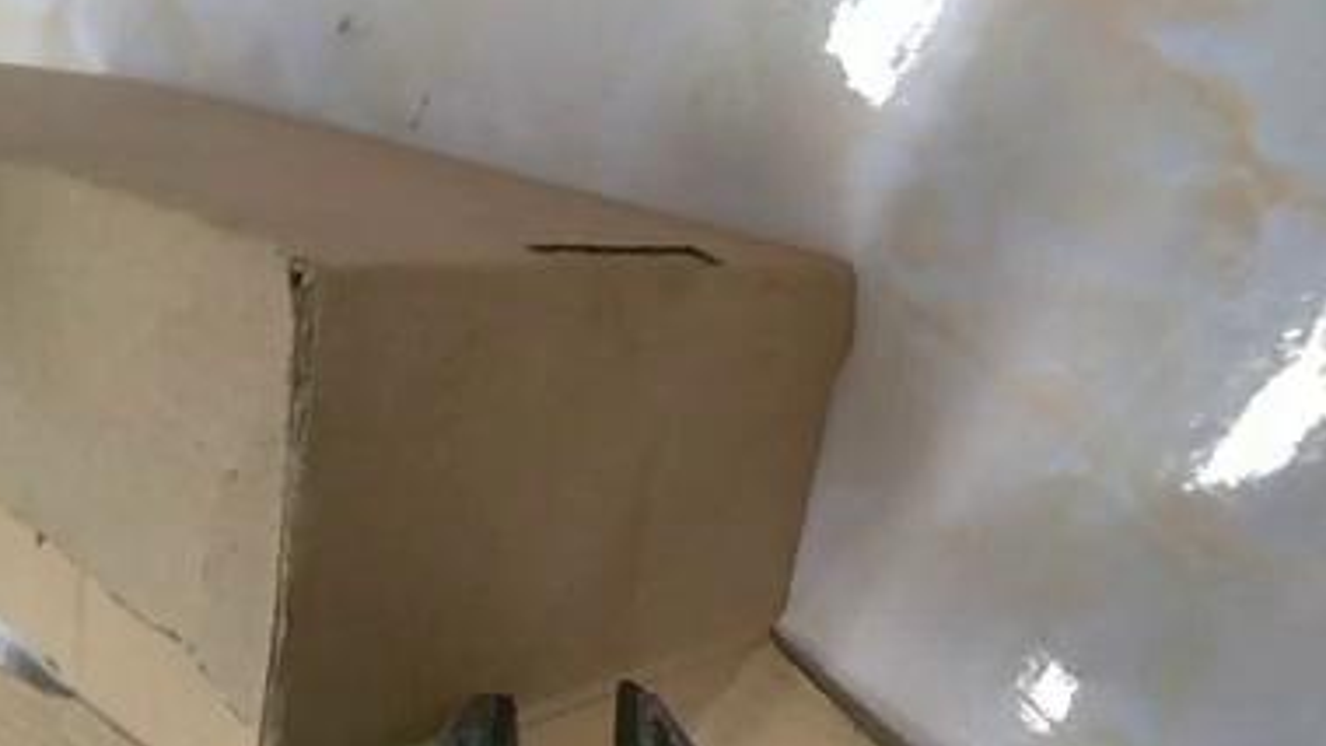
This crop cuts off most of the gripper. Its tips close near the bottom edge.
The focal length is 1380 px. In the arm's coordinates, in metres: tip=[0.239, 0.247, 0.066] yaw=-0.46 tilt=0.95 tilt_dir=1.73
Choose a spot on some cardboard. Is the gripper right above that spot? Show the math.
Cardboard: pixel (404, 429)
Where the gripper would land: (821, 638)
Error right in the picture ≈ 0.001 m
Error up in the picture ≈ 0.033 m
Picture right, in the arm's axes = (cos(yaw), sin(yaw)) = (cos(-0.46), sin(-0.46)) = (0.896, -0.444)
Picture up, in the arm's axes = (-sin(yaw), cos(yaw)) = (0.444, 0.896)
Move = error right × picture right + error up × picture up = 0.001 × (0.896, -0.444) + 0.033 × (0.444, 0.896) = (0.016, 0.029) m
Goal = tip + move = (0.239, 0.247) + (0.016, 0.029) = (0.255, 0.276) m
Distance to move = √(0.016² + 0.029²) = 0.033 m
Lined up (within 0.02 m)? 0.033 ≥ 0.02, so no
